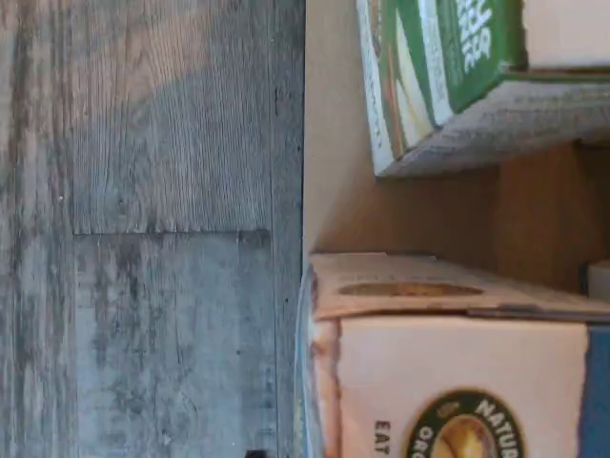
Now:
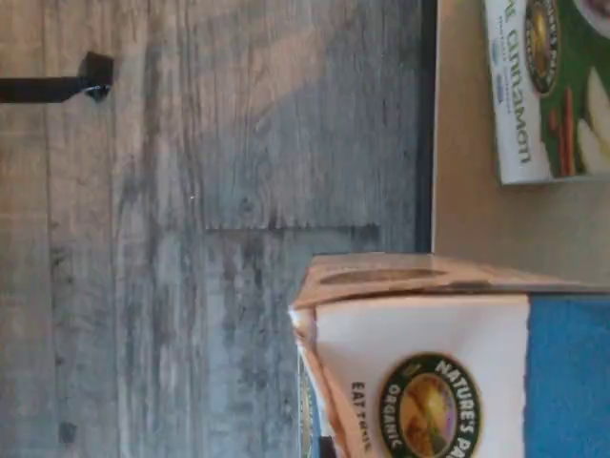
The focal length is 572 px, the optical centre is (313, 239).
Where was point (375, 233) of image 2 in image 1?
[265, 238]
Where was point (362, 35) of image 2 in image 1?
[251, 17]
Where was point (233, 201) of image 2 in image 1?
[107, 202]
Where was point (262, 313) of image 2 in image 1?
[138, 329]
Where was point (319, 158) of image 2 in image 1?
[204, 154]
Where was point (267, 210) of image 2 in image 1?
[145, 212]
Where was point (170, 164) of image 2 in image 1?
[37, 160]
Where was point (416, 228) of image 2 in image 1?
hidden
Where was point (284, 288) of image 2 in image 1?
[164, 301]
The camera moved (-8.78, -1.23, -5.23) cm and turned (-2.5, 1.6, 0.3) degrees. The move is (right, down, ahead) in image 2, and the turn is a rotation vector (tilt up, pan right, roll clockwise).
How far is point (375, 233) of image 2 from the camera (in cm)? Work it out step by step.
Same point in image 1: (265, 238)
Lens distortion: small
Corrected for the turn = (265, 238) rotated by (2.5, -1.6, -0.3) degrees = (249, 213)
Parallax in x = 249 - 375 = -126 px
Pixels from centre = 249 - 313 = -64 px
Depth = (focal length · move right - pixels from centre · move ahead) / parallax = (572 · (-8.78) - (-64) · (-5.23)) / (-126) = (-5022.16 - 334.72) / (-126) = -5356.88 / (-126) = 42.5 cm
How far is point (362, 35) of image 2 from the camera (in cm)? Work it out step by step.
Same point in image 1: (251, 17)
Lens distortion: small
Corrected for the turn = (251, 17) rotated by (2.5, -1.6, -0.3) degrees = (232, -13)
Parallax in x = 232 - 362 = -130 px
Pixels from centre = 232 - 313 = -81 px
Depth = (focal length · move right - pixels from centre · move ahead) / parallax = (572 · (-8.78) - (-81) · (-5.23)) / (-130) = (-5022.16 - 423.63) / (-130) = -5445.79 / (-130) = 41.9 cm
